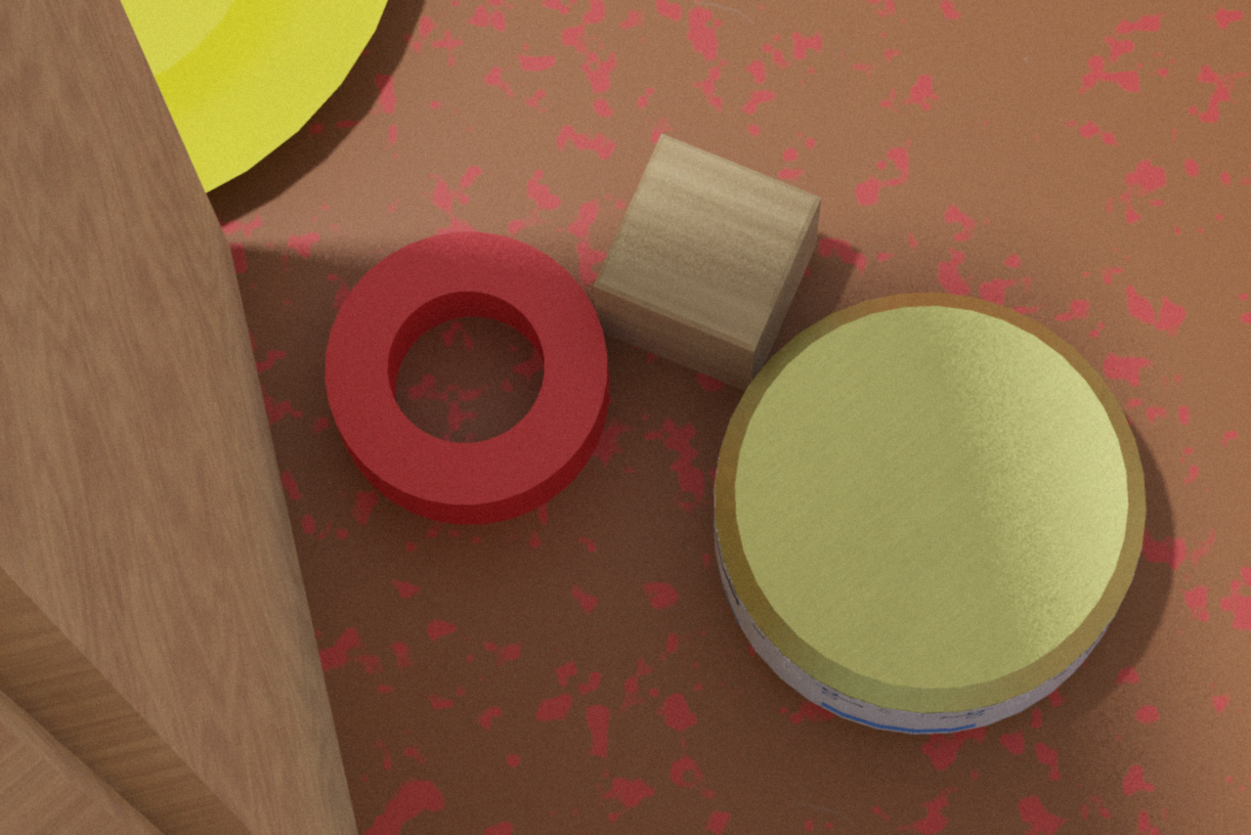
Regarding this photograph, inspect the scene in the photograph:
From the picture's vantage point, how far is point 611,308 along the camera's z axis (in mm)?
711

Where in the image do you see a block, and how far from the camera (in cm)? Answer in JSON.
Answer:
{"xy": [706, 262], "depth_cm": 70.1}

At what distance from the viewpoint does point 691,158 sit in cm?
70.6

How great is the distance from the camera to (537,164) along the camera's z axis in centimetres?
74.3

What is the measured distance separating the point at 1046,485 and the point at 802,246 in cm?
7.0

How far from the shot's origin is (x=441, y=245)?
0.719m

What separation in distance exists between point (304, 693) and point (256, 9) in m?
0.168

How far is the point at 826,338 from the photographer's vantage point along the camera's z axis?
2.284 feet

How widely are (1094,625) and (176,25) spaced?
9.19 inches

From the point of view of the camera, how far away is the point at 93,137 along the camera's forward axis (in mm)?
492

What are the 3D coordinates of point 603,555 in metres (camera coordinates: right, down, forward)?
(-0.005, 0.028, 0.722)

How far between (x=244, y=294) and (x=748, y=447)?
11.8cm

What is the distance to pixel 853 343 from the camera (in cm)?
69.6

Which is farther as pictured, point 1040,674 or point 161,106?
point 1040,674

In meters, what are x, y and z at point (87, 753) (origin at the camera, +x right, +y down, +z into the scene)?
(-0.062, 0.038, 0.402)

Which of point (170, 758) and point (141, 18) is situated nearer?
point (170, 758)

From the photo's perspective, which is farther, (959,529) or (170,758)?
(959,529)

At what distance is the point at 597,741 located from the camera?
0.713 m
